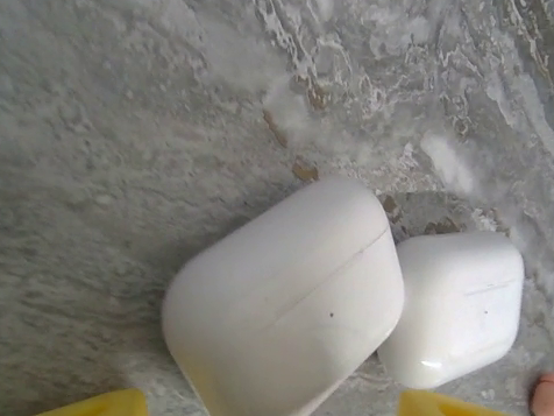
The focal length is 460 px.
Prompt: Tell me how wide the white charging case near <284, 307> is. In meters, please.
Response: 0.056 m

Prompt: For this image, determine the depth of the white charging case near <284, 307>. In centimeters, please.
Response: 9.0 cm

